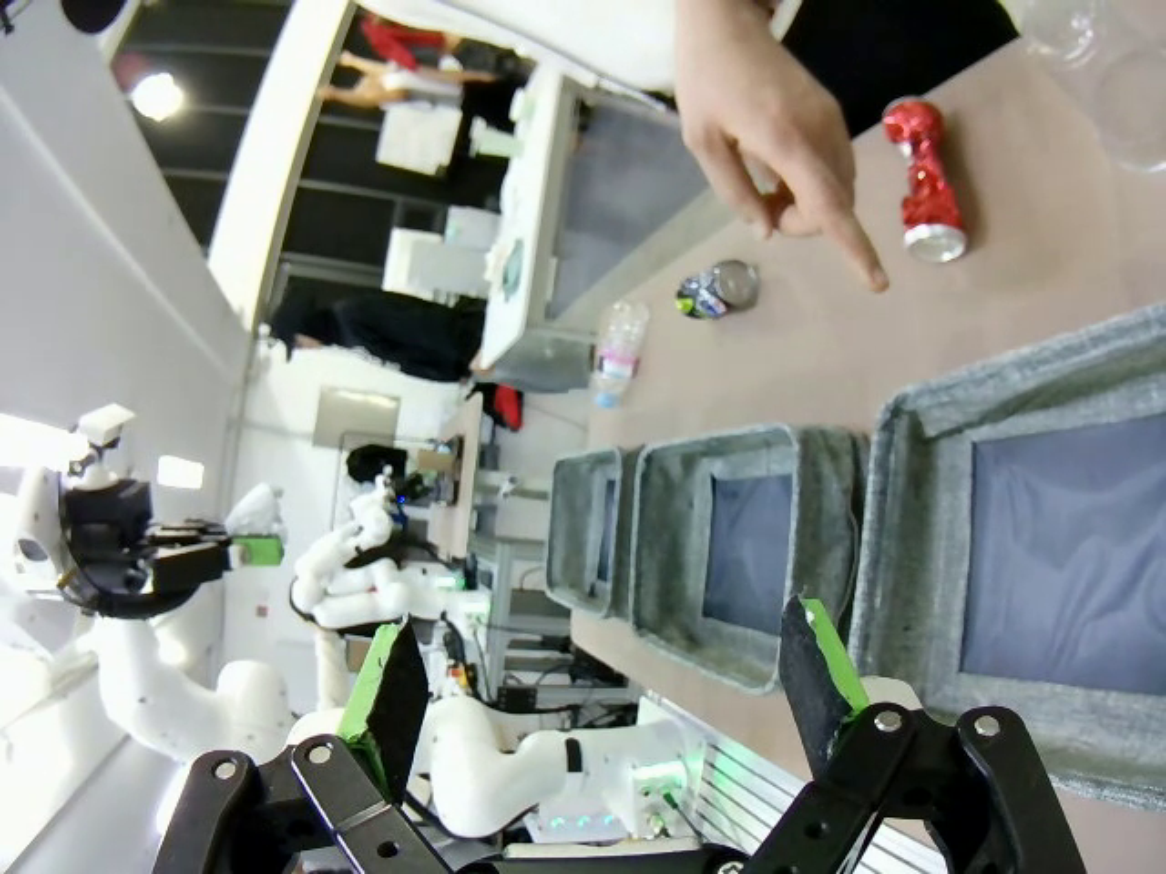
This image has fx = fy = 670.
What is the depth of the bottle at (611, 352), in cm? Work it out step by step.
Physical size ≈ 6.7 cm
Edge pixels: (596, 349), (638, 359)
Size in pixels = √((638 - 596)² + (359 - 349)²) = 43 px
Depth = focal length × physical size / size in pixels = 670 × 6.7 / 43 = 104.4 cm
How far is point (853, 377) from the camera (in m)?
0.549
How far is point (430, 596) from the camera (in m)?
2.380
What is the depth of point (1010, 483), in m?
0.369
